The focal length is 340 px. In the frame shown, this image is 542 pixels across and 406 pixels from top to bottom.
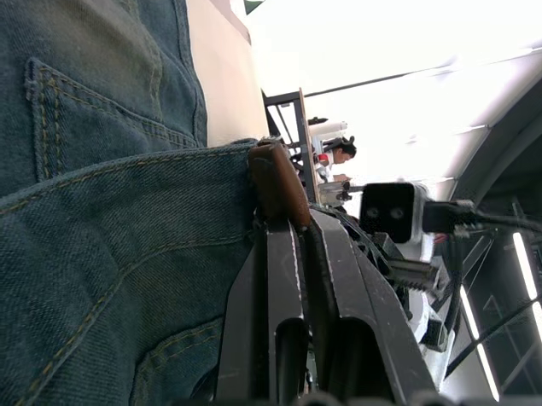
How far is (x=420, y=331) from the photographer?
223 mm

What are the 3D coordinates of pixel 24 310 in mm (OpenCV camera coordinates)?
(-58, 25, 79)

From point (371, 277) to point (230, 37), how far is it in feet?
1.45

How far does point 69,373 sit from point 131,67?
0.488 feet

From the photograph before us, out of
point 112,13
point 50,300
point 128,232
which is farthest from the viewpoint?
point 112,13

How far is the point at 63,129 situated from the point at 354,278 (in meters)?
0.11

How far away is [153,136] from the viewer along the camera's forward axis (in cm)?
18.6

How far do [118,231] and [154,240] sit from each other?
1.2cm

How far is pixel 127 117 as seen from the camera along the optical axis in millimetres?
159

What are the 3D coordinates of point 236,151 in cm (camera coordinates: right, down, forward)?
(-1.1, -1.7, 10.9)

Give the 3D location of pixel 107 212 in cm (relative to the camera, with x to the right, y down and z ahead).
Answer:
(-5.0, 0.3, 10.2)

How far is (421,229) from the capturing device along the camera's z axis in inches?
9.01

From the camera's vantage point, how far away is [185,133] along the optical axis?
23.2cm

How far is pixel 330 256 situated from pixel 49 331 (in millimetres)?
72

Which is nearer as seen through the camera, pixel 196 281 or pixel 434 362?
pixel 196 281

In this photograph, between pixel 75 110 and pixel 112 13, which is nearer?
pixel 75 110

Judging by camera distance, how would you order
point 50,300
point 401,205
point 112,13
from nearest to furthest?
point 50,300 → point 112,13 → point 401,205

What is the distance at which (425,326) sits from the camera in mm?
230

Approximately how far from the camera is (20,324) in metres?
0.08

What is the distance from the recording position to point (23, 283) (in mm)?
79

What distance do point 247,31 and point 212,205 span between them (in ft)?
1.70

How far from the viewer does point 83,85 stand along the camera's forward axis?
13.4 centimetres
